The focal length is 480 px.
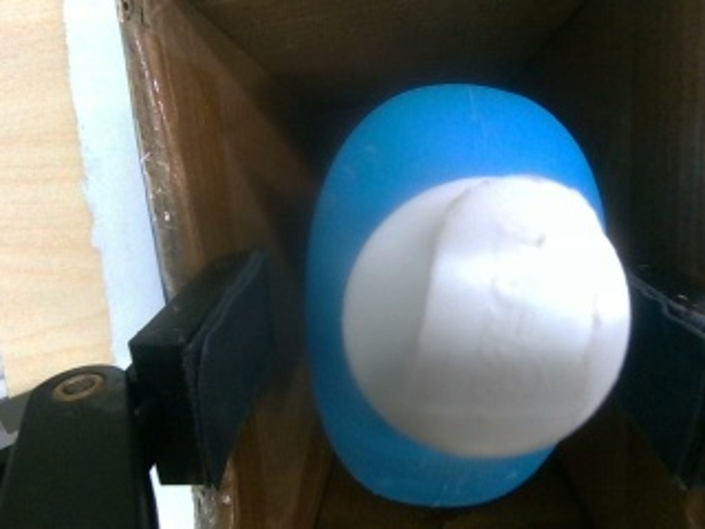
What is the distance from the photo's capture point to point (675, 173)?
8.7cm

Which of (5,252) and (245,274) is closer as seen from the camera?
(245,274)

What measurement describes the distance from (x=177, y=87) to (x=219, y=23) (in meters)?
0.028

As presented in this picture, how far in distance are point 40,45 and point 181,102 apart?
0.246 metres

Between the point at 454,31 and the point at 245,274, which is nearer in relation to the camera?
the point at 245,274

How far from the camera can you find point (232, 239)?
96 mm

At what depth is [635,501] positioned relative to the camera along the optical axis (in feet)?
0.362

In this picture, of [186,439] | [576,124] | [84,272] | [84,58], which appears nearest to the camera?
[186,439]

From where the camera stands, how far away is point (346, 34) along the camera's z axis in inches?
4.87

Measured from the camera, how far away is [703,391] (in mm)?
63

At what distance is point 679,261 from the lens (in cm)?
7.7

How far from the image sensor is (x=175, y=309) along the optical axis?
2.83 inches

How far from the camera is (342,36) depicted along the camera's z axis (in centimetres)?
12.6

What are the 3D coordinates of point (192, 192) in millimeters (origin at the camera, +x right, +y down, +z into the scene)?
(-30, -13, 92)

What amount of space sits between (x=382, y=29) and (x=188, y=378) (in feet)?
0.331

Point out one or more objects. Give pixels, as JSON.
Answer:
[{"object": "blue-and-white ball", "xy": [470, 298]}]

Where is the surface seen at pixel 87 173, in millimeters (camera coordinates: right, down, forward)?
(-142, -49, 264)

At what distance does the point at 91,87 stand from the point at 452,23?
0.697 ft
